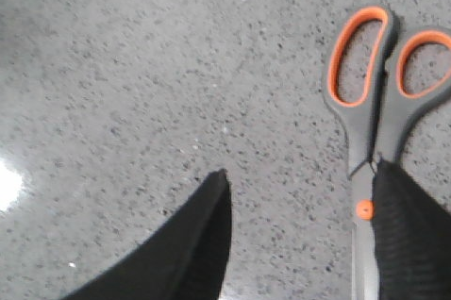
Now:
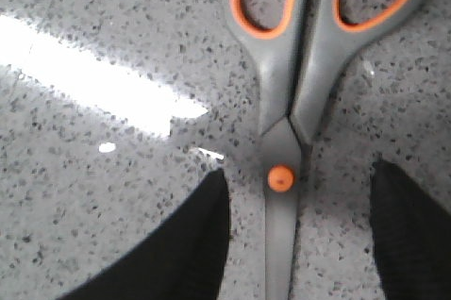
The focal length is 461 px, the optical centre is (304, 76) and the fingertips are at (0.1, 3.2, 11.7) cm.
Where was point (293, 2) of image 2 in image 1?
[369, 81]
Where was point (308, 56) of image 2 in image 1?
[382, 117]
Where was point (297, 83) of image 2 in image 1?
[375, 137]
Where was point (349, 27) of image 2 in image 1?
[409, 95]
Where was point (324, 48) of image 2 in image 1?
[392, 109]
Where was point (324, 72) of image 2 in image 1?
[393, 125]
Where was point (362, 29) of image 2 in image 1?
[419, 96]
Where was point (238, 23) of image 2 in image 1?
[333, 99]
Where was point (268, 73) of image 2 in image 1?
[353, 129]
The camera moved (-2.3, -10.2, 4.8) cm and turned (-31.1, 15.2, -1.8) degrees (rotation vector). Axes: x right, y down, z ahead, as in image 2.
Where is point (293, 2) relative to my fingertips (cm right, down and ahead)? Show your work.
In image 1: (369, 81)
Lens distortion: small
With the camera's turn undone = (369, 81) rotated by (31.1, -15.2, 1.8) degrees = (247, -196)
Disparity in y = -196 - 2 = -198 px
Pixels from centre = -196 - 76 = -272 px
Depth = (focal length * move down - pixels from centre * move ahead) / disparity = (461 * (-10.2) - (-272) * 4.8) / (-198) = (-4702.2 - (-1305.6)) / (-198) = -3396.6 / (-198) = 17.2 cm
Right of the camera = (x - centre x) * depth / focal length = (293 - 304) * 17.2 / 461 = -0.4 cm
Down from the camera = (y - centre y) * depth / focal length = (2 - 76) * 17.2 / 461 = -2.8 cm
Offset = (right, down, depth) - fingertips = (-0.4, -2.8, 17.2) - (0.1, 3.2, 11.7) = (-0.5, -6.0, 5.5) cm
If I closed now, would that point be between the fingertips? no
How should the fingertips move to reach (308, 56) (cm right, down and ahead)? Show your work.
In image 1: (382, 117)
Lens distortion: small
With the camera's turn undone = (382, 117) rotated by (31.1, -15.2, 1.8) degrees = (260, -149)
Disparity in y = -149 - 56 = -205 px
Pixels from centre = -149 - 76 = -225 px
Depth = (focal length * move down - pixels from centre * move ahead) / disparity = (461 * (-10.2) - (-225) * 4.8) / (-205) = (-4702.2 - (-1080)) / (-205) = -3622.2 / (-205) = 17.7 cm
Right of the camera = (x - centre x) * depth / focal length = (308 - 304) * 17.7 / 461 = 0.2 cm
Down from the camera = (y - centre y) * depth / focal length = (56 - 76) * 17.7 / 461 = -0.8 cm
Offset = (right, down, depth) - fingertips = (0.2, -0.8, 17.7) - (0.1, 3.2, 11.7) = (0.1, -4.0, 6.0) cm
If I closed now, would that point be between the fingertips? no
